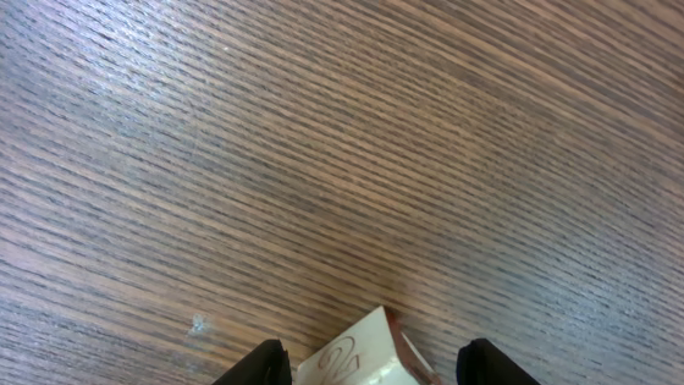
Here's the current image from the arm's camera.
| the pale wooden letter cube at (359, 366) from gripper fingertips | 0.7 centimetres. |
